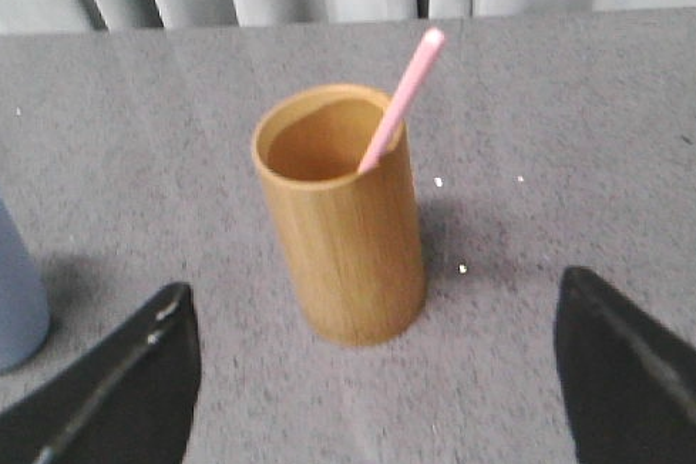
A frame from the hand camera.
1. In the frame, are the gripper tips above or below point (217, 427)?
above
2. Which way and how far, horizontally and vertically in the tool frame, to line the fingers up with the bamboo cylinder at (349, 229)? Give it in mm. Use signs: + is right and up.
-15, -92
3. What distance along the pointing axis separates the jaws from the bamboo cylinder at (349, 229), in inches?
8.1
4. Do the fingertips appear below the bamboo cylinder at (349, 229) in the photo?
yes
